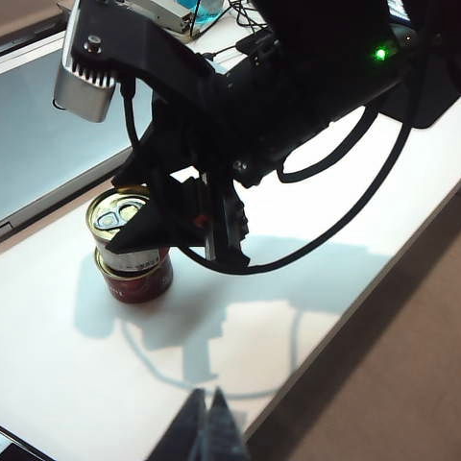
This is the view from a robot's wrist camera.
> How far does the camera sit from the can at (140, 287), in centimetres? Tell me briefly.
That's 32.2 centimetres.
> What lateral offset separates the can at (140, 287) from the gripper's fingertips, in centimetres? Tell me briefly.
About 7.3 centimetres to the left, I think.
